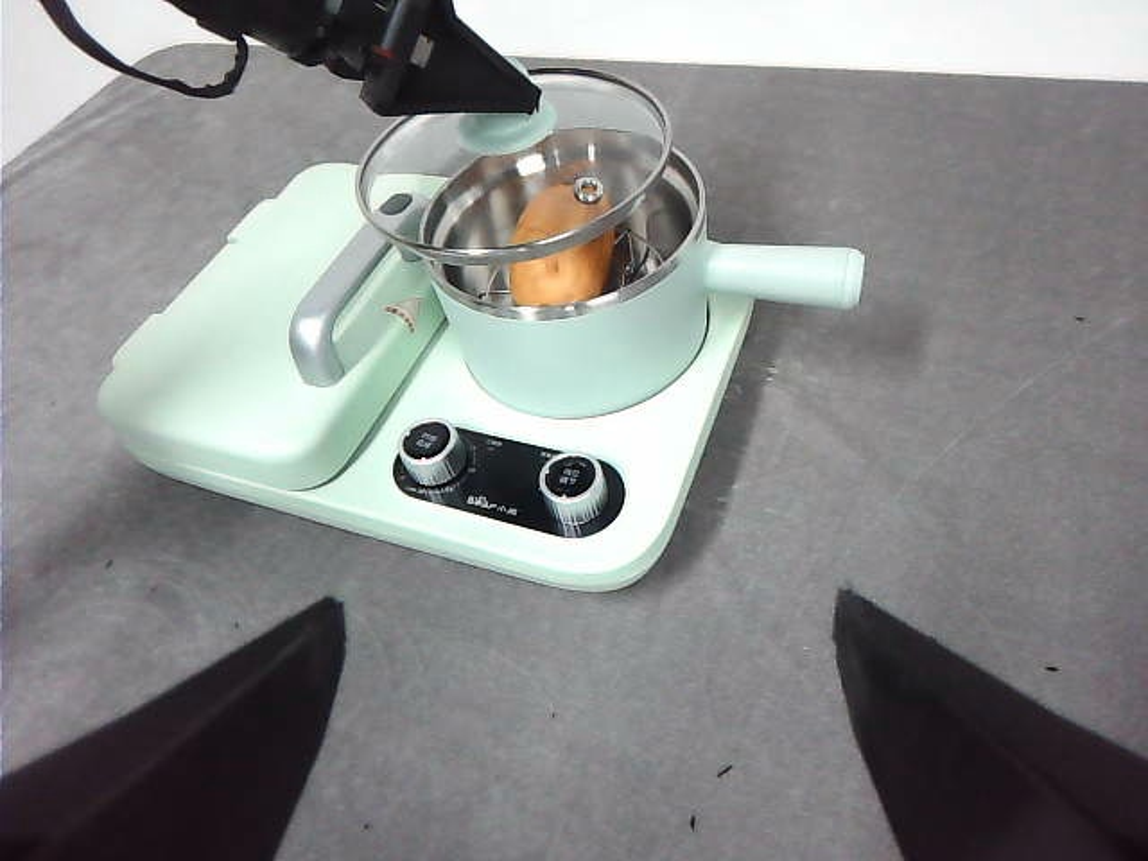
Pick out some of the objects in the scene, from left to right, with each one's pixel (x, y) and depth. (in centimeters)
1. mint green electric cooker: [356, 354], 45.9 cm
2. orange sweet potato: [580, 273], 42.9 cm
3. mint green pot: [617, 350], 41.7 cm

